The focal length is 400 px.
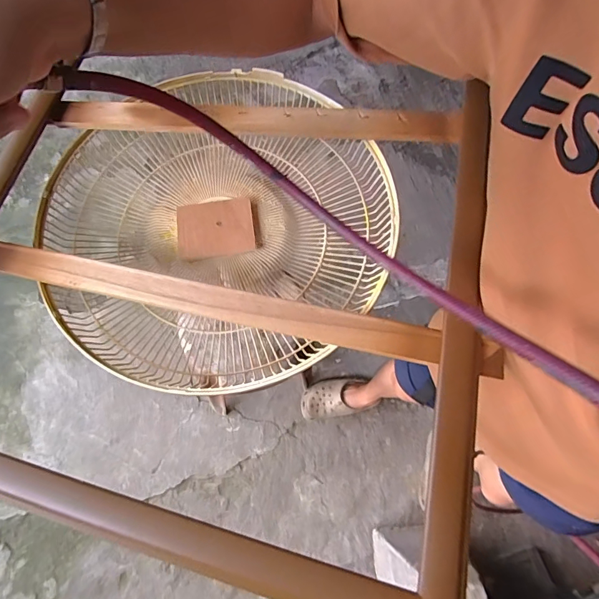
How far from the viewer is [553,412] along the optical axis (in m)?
0.450

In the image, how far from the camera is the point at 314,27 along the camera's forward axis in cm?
33.4

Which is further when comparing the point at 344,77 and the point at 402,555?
the point at 344,77

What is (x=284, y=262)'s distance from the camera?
53.3 cm

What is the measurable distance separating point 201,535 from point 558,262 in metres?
0.350

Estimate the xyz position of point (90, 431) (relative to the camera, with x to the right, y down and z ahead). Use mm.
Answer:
(-679, 419, 1264)

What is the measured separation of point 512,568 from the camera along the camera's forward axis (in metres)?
1.275

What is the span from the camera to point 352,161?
1.832 feet

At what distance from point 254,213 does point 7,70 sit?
37.4cm

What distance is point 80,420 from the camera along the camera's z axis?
127.1 centimetres

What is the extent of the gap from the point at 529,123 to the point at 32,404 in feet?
4.968

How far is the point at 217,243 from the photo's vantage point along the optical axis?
1.686ft

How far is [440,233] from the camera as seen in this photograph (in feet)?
5.290

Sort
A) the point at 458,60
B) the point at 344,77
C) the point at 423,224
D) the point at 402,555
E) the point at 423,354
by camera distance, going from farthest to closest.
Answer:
the point at 344,77 > the point at 423,224 > the point at 402,555 > the point at 423,354 > the point at 458,60

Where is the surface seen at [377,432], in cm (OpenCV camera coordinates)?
(22.8, 40.6, 135.5)

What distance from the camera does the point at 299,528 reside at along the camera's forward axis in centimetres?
124.3

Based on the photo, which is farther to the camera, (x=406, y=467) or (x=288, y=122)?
(x=406, y=467)

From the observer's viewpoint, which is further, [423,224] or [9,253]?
[423,224]

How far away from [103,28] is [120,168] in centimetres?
38.3

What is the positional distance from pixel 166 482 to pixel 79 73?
1.255 metres

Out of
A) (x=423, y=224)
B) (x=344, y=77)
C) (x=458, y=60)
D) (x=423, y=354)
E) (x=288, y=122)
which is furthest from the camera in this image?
(x=344, y=77)

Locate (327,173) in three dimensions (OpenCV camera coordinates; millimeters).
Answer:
(35, -181, 570)

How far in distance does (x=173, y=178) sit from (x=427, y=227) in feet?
4.101
